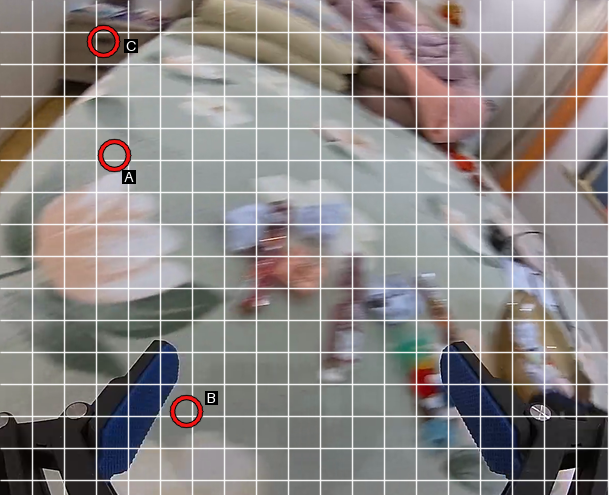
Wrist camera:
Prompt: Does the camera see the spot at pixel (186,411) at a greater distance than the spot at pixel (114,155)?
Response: no

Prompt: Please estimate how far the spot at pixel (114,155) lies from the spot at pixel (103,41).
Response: 125.2 centimetres

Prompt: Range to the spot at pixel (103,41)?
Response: 99.5 centimetres

